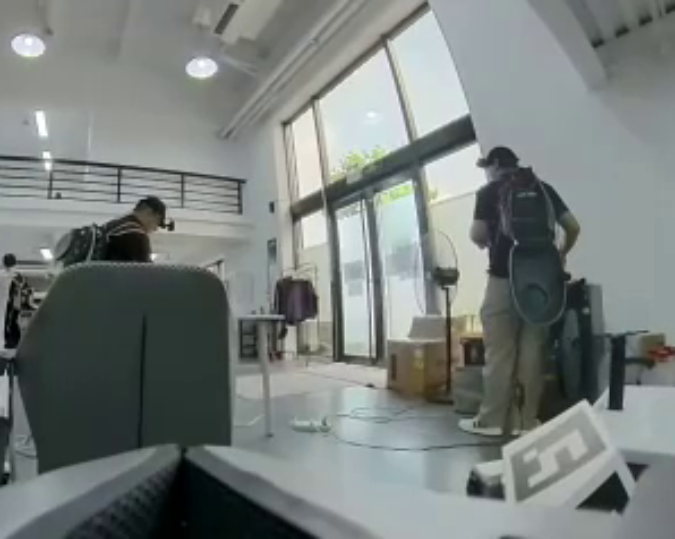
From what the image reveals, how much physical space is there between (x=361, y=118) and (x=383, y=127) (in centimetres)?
49.2

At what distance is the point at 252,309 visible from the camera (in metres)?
6.229

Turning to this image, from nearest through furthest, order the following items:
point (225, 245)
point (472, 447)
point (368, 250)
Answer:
point (472, 447) → point (368, 250) → point (225, 245)

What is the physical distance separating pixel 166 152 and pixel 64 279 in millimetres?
6194

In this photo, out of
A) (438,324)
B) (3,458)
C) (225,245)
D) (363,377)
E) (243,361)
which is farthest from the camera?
(225,245)

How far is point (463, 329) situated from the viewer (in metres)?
3.607

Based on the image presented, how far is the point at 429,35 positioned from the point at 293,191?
10.796 feet

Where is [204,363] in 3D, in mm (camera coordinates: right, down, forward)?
(-227, 172, 567)

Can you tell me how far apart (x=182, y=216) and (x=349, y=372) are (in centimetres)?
387.1

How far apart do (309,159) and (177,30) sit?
3190 millimetres

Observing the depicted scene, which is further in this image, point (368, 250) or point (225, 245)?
point (225, 245)

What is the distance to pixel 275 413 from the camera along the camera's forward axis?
2601 mm

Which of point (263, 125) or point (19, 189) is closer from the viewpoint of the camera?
point (19, 189)

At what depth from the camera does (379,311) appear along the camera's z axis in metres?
4.914

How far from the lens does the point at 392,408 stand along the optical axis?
111.60 inches

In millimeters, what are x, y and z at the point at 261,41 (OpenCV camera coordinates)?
(-979, -3904, 5259)

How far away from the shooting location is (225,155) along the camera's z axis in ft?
21.030

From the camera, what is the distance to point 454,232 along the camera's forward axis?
4.176m

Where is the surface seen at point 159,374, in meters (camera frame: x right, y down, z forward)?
(-0.290, 0.185, 0.510)

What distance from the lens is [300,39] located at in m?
4.760

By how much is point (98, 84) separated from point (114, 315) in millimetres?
6401

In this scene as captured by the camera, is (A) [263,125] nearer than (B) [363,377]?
No

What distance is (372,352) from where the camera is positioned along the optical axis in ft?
16.261
